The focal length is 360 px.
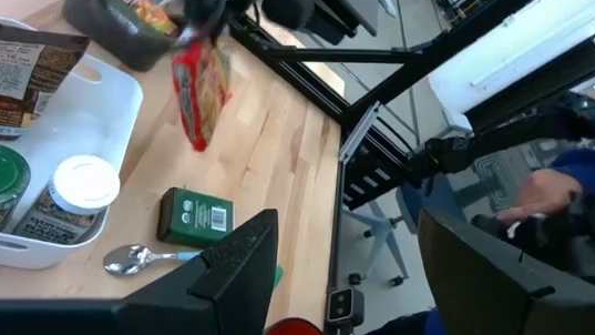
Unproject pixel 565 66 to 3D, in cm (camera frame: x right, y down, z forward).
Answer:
(278.6, -105.2, 351.5)

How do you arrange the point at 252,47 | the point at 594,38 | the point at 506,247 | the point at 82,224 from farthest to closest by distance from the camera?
the point at 594,38, the point at 252,47, the point at 82,224, the point at 506,247

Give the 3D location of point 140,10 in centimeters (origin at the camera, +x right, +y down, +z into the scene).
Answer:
(-19.4, -19.4, 44.9)

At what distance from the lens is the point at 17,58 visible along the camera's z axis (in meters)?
0.310

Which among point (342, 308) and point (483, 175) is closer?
point (342, 308)

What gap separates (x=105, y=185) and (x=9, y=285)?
0.410 feet

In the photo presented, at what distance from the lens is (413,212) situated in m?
1.692

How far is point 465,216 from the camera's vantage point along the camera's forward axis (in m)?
1.886

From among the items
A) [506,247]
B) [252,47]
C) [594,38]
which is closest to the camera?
[506,247]

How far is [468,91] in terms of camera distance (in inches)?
159.29

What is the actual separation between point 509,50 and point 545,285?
174.77 inches

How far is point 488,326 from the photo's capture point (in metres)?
0.070

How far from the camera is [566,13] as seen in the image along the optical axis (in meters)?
3.309

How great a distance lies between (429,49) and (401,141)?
33.6 centimetres

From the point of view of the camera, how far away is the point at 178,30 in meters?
0.476

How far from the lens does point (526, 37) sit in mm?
3556

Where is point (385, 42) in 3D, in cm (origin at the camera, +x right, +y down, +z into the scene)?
(97.8, -138.8, 391.0)

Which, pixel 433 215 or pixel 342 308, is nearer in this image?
pixel 433 215

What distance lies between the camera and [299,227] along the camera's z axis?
1.868 ft

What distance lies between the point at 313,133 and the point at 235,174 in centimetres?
24.0

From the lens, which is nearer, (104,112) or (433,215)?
(433,215)

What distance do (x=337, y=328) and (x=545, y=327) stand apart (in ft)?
1.553

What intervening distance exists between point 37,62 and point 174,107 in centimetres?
20.3
